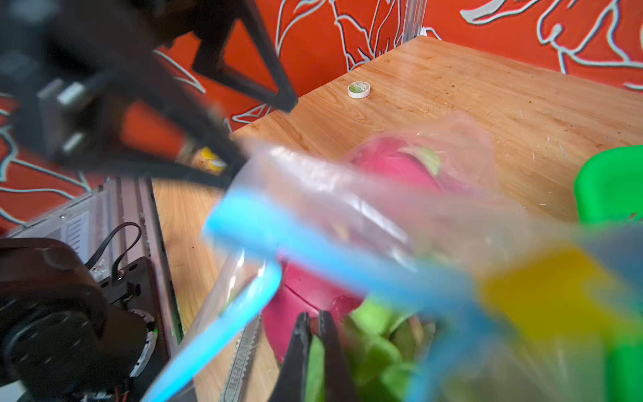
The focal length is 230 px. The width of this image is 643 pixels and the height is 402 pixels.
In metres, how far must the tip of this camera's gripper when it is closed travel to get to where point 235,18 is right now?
0.170

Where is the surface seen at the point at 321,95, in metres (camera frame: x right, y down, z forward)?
(0.015, -0.201, 0.485)

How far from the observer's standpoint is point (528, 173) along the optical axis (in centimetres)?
29.5

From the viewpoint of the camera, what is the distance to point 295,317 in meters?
0.135

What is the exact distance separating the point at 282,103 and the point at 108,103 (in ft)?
0.365

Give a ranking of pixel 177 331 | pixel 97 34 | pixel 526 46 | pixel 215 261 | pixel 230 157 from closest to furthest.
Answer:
pixel 97 34 → pixel 230 157 → pixel 177 331 → pixel 215 261 → pixel 526 46

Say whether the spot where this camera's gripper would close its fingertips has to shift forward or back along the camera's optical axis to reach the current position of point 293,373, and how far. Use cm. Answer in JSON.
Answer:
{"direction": "back", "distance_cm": 3.1}

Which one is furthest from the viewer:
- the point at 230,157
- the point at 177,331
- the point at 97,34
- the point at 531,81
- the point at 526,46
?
the point at 526,46

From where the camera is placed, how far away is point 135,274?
28.2cm

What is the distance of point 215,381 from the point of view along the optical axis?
0.209m

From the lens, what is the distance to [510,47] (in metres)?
0.476

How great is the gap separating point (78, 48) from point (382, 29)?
26.74 inches

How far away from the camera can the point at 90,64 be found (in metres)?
0.064

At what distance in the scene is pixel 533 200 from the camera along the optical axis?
271 millimetres

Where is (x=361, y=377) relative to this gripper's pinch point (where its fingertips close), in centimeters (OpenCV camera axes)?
(2.2, 3.1, 1.4)

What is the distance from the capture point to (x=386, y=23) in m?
0.579

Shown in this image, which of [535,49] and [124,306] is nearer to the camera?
[124,306]

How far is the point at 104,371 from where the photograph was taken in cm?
18.9

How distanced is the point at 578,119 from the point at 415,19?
43.9cm

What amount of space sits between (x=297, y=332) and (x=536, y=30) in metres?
0.655

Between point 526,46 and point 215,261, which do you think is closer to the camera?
point 215,261

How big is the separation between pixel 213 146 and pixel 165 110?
1.9cm

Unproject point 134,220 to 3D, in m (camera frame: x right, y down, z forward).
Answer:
(-0.279, 0.036, 0.349)

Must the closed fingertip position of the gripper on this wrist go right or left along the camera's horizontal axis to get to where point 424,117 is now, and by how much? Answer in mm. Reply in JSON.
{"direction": "right", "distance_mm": 190}

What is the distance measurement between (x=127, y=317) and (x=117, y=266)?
4.36 inches

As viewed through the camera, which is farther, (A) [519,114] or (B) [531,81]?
(B) [531,81]

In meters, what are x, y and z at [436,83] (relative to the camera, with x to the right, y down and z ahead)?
(0.243, -0.210, 0.448)
